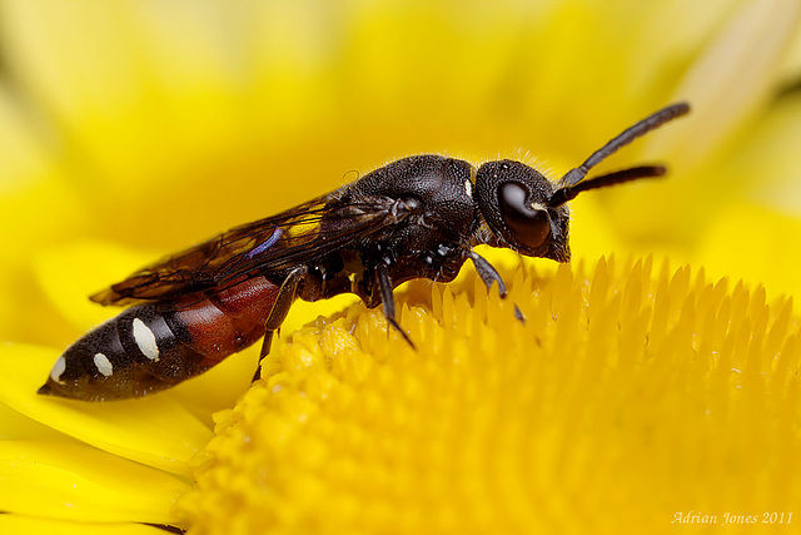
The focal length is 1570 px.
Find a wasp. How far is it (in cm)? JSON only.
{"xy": [324, 263], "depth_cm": 3.0}
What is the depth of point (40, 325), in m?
0.037
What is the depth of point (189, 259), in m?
0.029
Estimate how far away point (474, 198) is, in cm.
2.9
